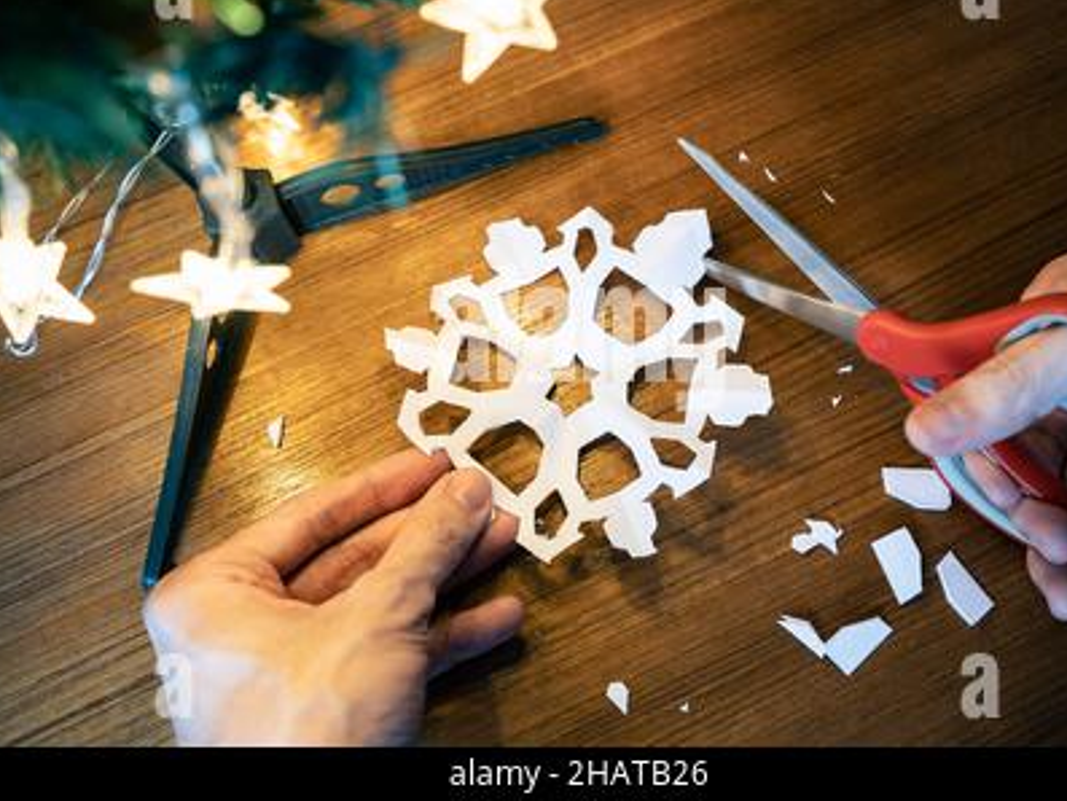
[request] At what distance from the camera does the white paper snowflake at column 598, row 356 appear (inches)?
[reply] 21.8 inches
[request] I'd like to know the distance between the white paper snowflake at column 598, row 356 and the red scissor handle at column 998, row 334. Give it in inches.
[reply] 6.0 inches
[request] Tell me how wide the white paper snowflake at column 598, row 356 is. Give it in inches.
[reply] 5.2 inches
